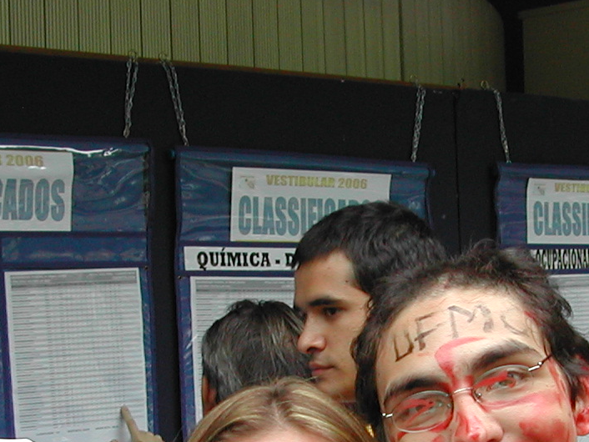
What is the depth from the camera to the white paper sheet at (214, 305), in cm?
326.0
